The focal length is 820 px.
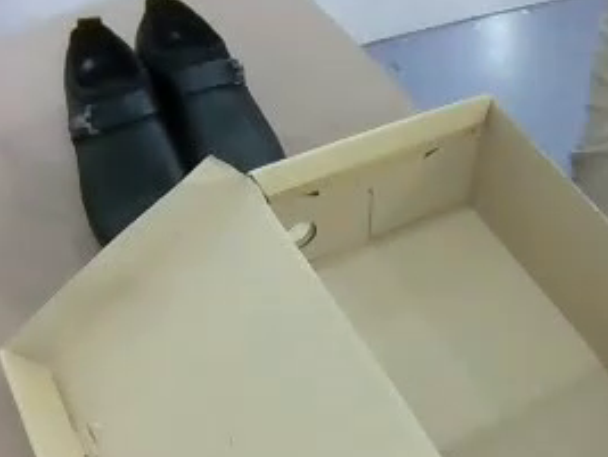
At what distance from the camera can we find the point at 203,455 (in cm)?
50.3

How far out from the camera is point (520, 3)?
2.714 metres

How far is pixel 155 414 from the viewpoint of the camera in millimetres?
532

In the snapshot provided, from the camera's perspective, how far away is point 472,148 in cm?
66.5

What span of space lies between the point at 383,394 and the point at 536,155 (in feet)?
0.813

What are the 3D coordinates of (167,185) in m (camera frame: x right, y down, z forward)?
(-0.111, -0.037, 0.667)

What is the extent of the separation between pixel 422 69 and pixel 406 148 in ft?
6.145

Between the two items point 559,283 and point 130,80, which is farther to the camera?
point 130,80

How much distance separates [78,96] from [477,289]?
14.72 inches

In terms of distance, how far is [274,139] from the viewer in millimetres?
717

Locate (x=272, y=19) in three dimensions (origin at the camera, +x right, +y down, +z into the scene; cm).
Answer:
(-3.6, -23.6, 90.9)

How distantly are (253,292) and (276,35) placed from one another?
0.439 meters

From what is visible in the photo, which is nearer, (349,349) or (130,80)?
(349,349)

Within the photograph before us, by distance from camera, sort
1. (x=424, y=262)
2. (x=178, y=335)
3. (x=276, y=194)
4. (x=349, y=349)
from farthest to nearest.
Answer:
1. (x=424, y=262)
2. (x=276, y=194)
3. (x=178, y=335)
4. (x=349, y=349)

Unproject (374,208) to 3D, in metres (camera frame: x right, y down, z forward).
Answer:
(0.056, -0.017, 0.660)

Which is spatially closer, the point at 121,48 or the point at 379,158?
the point at 379,158

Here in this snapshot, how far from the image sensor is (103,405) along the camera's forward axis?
1.833 feet

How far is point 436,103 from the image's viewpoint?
7.625ft

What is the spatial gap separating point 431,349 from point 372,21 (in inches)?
83.50

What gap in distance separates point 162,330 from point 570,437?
305 millimetres

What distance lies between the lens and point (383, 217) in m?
0.670

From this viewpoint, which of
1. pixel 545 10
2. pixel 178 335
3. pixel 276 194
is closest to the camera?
pixel 178 335

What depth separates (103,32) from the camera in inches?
28.71
